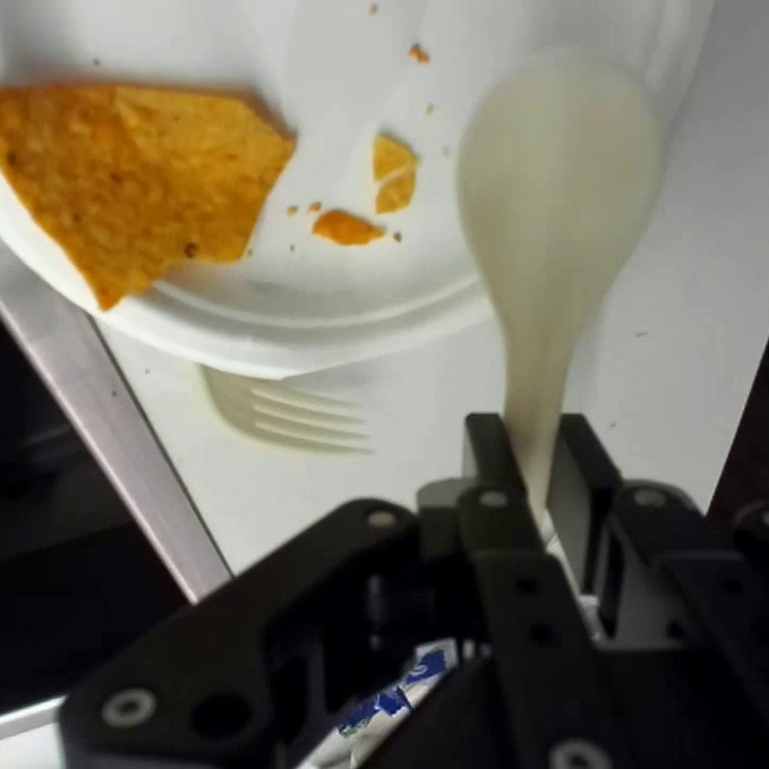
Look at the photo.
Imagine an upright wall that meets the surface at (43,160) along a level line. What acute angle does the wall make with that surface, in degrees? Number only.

60

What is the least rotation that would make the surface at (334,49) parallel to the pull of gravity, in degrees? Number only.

89

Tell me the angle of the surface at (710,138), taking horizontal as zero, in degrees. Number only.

0

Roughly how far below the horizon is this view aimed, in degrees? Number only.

41

